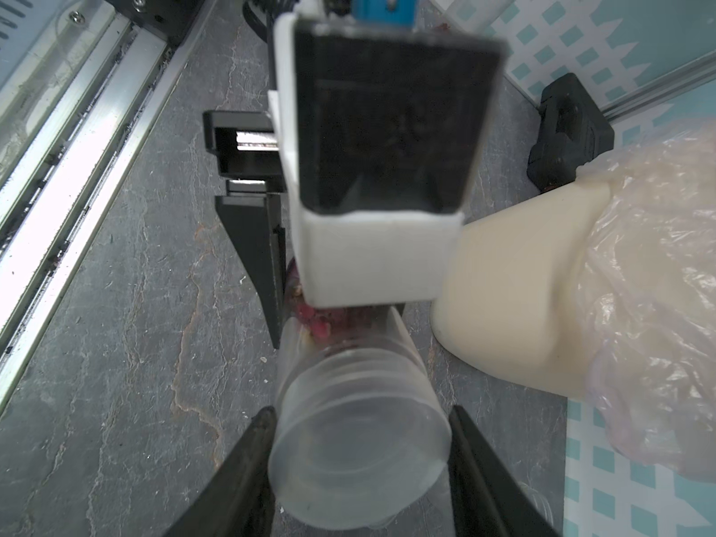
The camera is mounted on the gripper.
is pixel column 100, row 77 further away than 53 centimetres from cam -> no
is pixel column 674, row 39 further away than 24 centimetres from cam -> yes
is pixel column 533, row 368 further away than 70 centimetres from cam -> no
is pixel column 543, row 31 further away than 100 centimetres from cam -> no
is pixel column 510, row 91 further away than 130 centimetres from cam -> no
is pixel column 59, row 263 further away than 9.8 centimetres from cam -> yes
